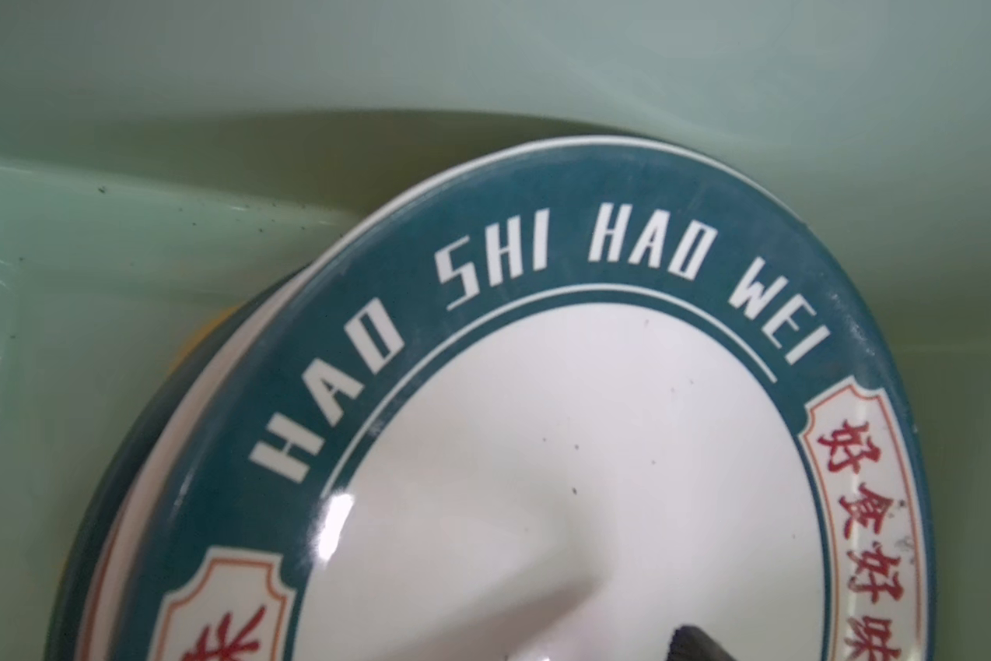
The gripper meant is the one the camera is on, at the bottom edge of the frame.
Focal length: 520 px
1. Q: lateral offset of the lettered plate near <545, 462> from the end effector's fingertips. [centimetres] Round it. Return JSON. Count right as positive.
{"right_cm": 2}
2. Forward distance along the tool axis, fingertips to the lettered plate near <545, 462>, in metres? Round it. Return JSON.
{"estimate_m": 0.02}
